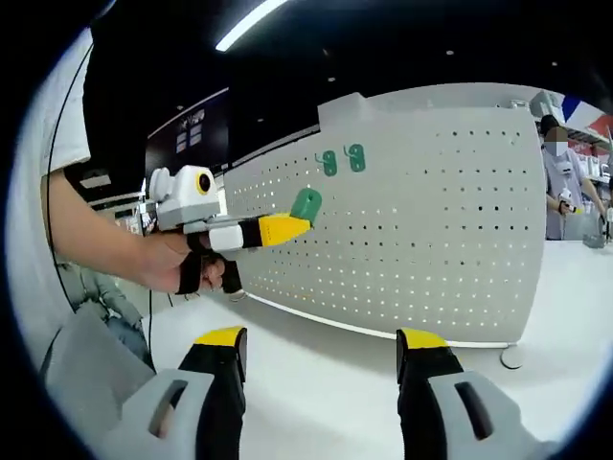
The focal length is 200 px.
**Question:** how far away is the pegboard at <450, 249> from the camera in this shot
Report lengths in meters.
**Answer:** 0.243 meters

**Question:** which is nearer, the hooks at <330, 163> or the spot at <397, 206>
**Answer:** the spot at <397, 206>

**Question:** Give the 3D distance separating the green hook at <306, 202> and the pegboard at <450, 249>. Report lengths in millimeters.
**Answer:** 211 millimeters

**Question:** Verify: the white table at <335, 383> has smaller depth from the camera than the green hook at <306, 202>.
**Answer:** no

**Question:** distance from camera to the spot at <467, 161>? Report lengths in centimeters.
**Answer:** 20.4 centimeters

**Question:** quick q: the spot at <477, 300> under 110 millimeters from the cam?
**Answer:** no

